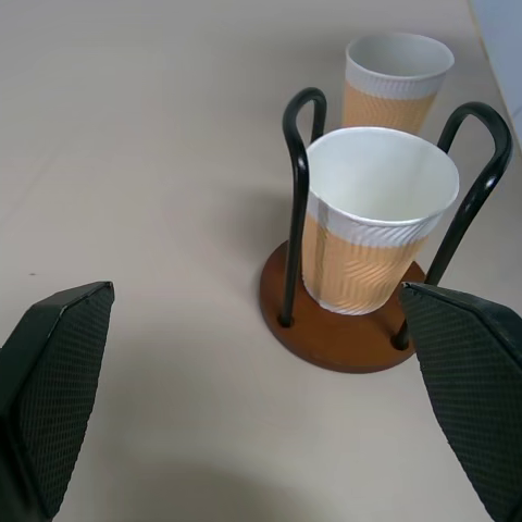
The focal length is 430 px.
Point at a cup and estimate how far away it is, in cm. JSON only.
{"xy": [412, 78], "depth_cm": 28.0}
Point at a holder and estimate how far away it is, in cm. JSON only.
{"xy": [369, 343], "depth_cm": 24.1}
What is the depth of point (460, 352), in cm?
8.0
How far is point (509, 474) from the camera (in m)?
0.067
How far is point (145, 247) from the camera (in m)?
0.309
